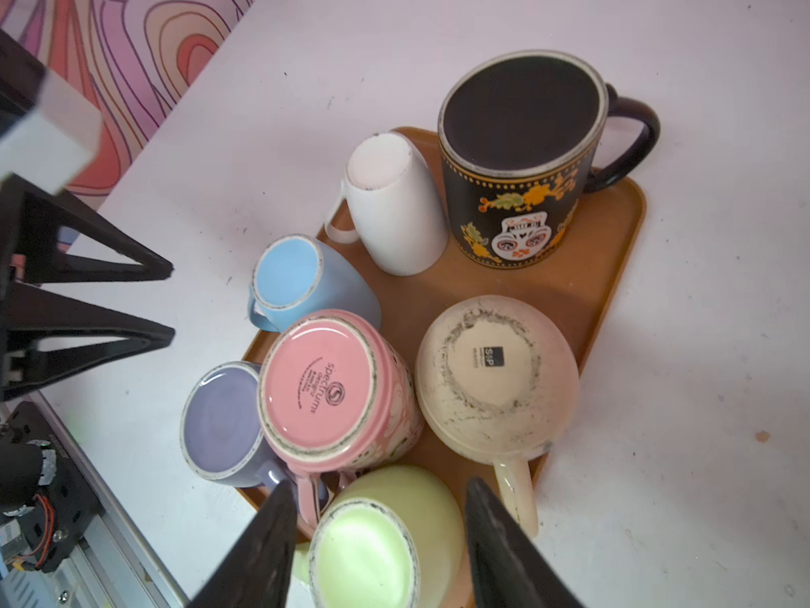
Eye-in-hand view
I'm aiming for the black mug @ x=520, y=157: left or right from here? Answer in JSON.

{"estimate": "right"}

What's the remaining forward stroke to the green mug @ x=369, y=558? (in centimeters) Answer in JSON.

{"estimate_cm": 3.3}

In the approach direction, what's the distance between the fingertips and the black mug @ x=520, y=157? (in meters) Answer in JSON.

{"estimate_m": 0.159}

